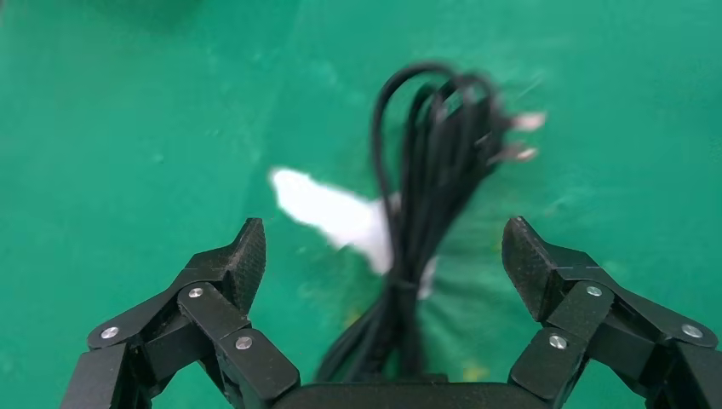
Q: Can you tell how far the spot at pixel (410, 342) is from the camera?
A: 0.191m
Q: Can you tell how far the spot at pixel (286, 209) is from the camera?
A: 0.224m
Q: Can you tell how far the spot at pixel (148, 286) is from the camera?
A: 0.239m
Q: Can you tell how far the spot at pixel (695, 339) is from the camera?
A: 0.089m
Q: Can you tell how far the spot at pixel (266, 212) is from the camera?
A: 0.227m
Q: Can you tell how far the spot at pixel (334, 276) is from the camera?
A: 0.215m
